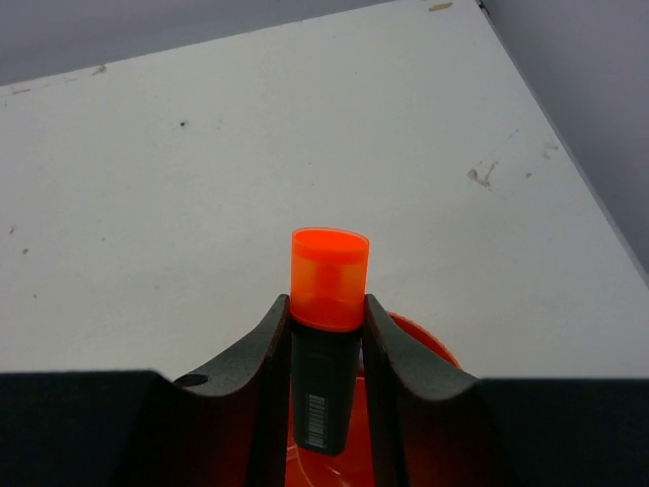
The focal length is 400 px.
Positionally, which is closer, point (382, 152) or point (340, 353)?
point (340, 353)

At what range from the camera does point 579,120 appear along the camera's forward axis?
43.1 cm

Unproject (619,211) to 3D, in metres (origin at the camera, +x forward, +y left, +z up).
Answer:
(0.408, -0.296, 0.040)

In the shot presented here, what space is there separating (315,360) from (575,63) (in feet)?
1.487

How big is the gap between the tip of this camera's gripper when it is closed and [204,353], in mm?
221

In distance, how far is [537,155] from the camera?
1.322ft

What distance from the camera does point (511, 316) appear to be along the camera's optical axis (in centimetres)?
34.4

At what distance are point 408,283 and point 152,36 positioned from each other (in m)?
0.410

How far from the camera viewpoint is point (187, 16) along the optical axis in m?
0.457

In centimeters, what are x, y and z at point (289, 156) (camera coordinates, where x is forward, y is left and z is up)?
(40.0, 4.3, 9.3)

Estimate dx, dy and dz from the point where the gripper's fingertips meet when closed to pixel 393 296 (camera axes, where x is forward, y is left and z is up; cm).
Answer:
(20.0, -5.5, -2.3)

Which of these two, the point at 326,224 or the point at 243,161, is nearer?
the point at 326,224

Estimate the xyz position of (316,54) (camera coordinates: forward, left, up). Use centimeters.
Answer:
(44.8, 1.8, 22.1)

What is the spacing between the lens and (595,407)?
0.032 meters

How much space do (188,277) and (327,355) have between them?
0.824 feet

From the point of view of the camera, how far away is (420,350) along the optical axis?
0.310 ft

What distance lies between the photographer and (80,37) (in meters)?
0.443

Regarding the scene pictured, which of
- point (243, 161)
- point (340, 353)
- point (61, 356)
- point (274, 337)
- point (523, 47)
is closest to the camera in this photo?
point (274, 337)

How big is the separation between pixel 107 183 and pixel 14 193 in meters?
0.090

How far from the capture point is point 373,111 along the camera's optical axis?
42.1 cm

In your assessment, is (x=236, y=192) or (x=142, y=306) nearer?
(x=142, y=306)

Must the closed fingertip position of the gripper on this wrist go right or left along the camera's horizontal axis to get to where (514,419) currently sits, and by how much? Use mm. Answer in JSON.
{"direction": "right", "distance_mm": 16}

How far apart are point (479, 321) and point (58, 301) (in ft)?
1.203

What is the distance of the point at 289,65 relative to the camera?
0.442 m

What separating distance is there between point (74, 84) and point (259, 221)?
0.881 ft

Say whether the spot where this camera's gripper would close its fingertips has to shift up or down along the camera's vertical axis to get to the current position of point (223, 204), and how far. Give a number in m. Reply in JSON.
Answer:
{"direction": "up", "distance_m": 0.061}

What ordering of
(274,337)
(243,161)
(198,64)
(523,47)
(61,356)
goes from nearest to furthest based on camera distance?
1. (274,337)
2. (61,356)
3. (243,161)
4. (198,64)
5. (523,47)
